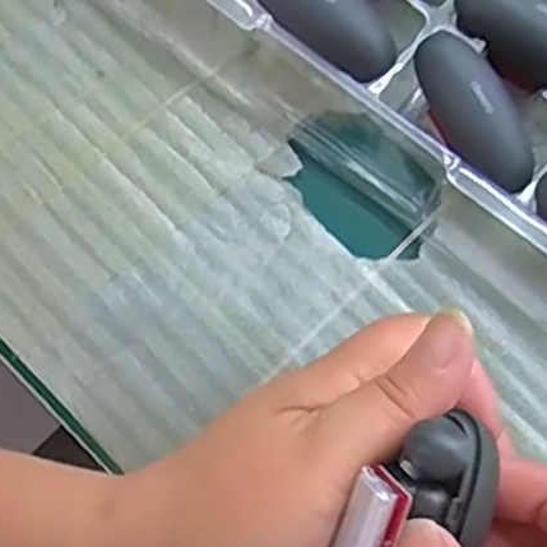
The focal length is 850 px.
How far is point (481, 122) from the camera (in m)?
0.307
